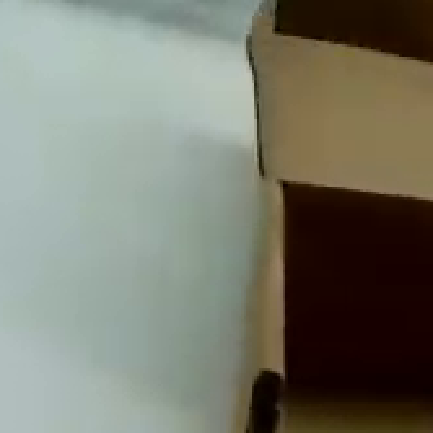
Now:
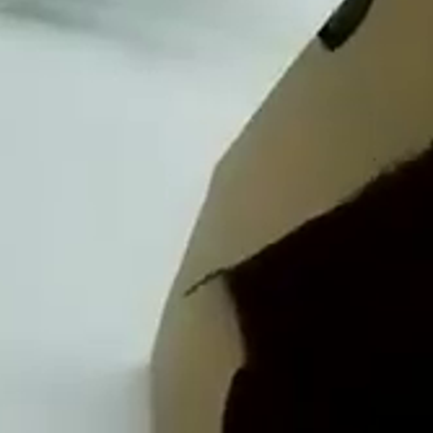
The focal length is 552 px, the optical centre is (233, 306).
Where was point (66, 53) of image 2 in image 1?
[212, 61]
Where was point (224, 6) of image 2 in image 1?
hidden
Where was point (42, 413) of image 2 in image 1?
[132, 421]
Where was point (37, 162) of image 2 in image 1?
[169, 170]
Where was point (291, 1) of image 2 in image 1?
out of view
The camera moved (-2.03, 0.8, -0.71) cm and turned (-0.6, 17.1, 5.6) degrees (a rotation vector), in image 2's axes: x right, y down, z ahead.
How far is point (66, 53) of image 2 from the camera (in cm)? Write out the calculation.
In image 1: (212, 61)
Lens distortion: too large to triangulate
Depth by eye: about 35.1 cm
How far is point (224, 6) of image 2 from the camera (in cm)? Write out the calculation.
In image 1: hidden, so can't triangulate
Depth by eye: about 51.7 cm
